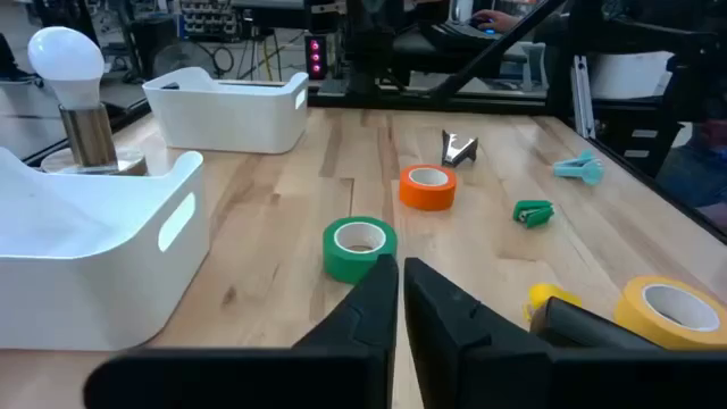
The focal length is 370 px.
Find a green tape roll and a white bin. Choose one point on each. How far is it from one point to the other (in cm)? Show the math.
Green tape roll: pixel (359, 238), depth ≈ 32.1 cm
White bin: pixel (105, 234), depth ≈ 32.1 cm
Gap in the image plane ≈ 22.4 cm
Depth gap = 32.1 - 32.1 = 0.0 cm
Straight-line distance = √(gap in the image plane² + depth gap²) = √(22.4² + 0.0²) = 22.4 cm
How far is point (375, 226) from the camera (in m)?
0.32
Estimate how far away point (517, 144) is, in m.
0.56
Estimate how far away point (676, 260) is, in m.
0.33
